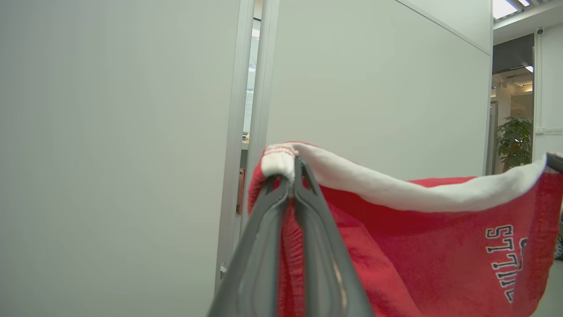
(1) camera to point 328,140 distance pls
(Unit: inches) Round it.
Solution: 22in
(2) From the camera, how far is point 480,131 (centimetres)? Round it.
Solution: 80cm
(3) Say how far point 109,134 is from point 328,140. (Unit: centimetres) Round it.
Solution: 46cm
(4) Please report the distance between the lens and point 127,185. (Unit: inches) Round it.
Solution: 15in
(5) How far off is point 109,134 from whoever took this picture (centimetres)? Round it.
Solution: 38cm
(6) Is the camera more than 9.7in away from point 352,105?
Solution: Yep
